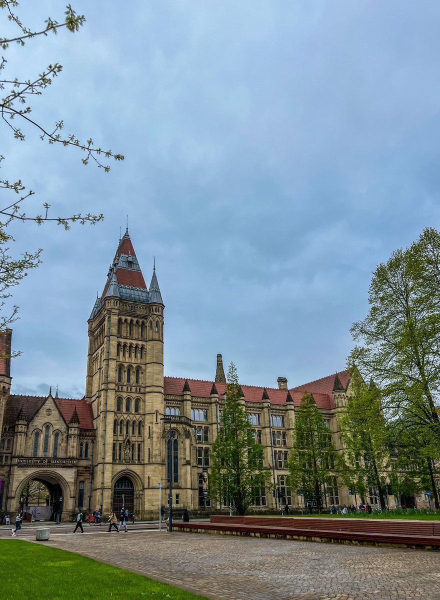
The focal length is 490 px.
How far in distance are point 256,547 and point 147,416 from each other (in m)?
39.9

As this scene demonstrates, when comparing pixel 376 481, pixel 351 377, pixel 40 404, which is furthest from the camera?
pixel 40 404

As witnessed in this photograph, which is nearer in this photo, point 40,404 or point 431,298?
point 431,298

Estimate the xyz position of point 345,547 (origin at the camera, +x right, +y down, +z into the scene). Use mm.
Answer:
(4861, 9577, 19094)

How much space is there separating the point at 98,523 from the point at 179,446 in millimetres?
14105

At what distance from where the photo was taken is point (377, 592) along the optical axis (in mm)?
10492

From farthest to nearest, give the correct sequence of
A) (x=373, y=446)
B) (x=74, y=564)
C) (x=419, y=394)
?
(x=373, y=446) > (x=419, y=394) > (x=74, y=564)

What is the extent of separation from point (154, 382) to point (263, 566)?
4670 cm

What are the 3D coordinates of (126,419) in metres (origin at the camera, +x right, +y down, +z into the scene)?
(-11.09, 14.11, 58.44)

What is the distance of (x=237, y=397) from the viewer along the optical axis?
4684cm

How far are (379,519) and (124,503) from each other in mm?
40841

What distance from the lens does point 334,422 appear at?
7669 centimetres

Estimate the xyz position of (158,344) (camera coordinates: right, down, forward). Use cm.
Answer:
(-788, 571, 6300)

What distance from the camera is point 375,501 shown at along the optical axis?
73688 millimetres

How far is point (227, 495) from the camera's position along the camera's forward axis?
43812 mm

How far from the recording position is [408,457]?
113 ft

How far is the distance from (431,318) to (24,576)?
21872 mm

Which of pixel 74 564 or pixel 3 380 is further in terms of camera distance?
pixel 3 380

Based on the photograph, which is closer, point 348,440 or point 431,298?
point 431,298

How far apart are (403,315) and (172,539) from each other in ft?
61.5

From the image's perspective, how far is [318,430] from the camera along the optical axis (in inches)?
1962

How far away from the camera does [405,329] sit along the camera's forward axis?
28.5 metres

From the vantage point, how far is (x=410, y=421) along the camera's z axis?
2788 centimetres
